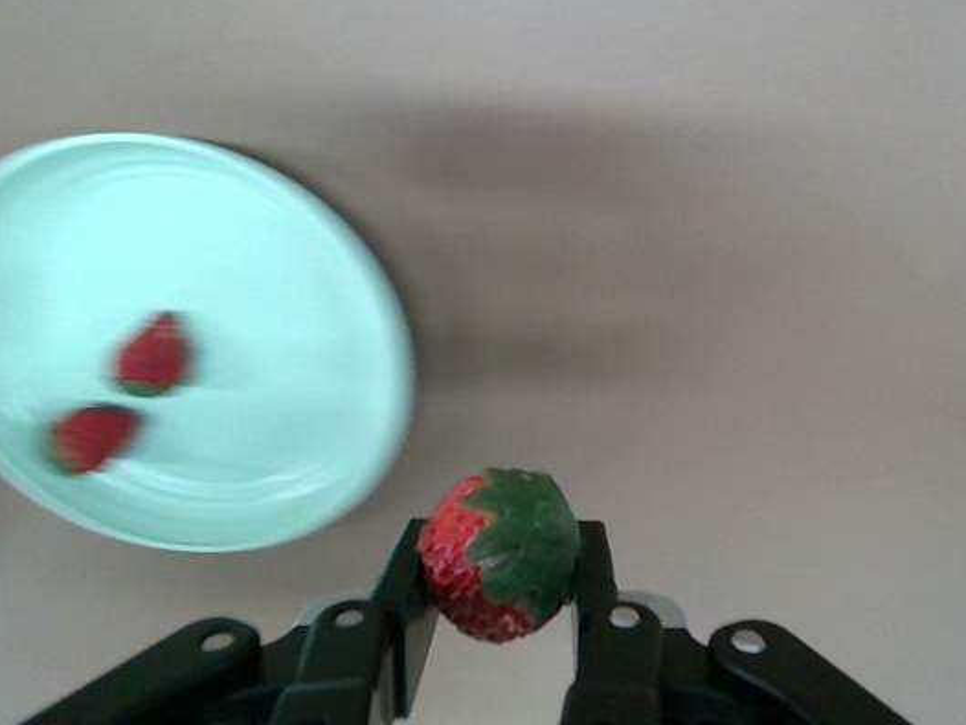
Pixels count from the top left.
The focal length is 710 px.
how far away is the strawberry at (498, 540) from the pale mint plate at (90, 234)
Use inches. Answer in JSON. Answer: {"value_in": 10.2}
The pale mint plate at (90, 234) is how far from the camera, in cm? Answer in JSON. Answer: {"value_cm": 30.1}
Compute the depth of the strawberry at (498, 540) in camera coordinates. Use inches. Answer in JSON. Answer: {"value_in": 5.2}
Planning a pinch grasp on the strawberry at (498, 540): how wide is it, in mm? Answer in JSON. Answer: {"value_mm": 31}
